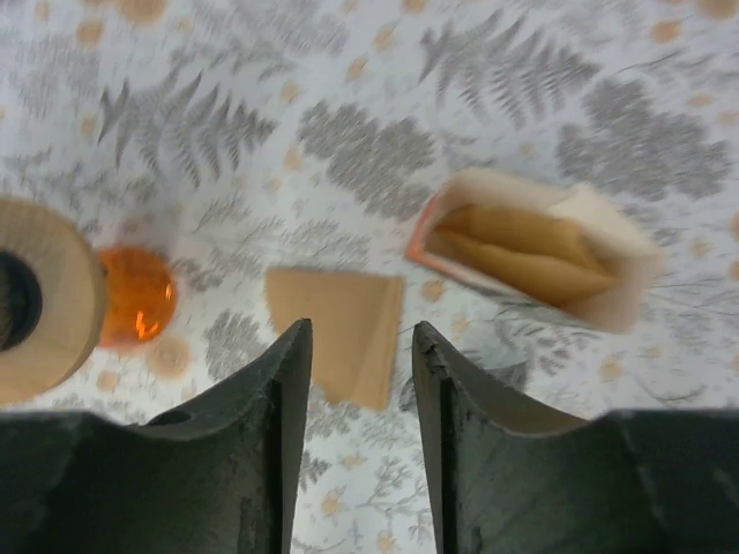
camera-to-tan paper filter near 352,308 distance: 15.4 in
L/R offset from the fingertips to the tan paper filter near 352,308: 0.3 in left
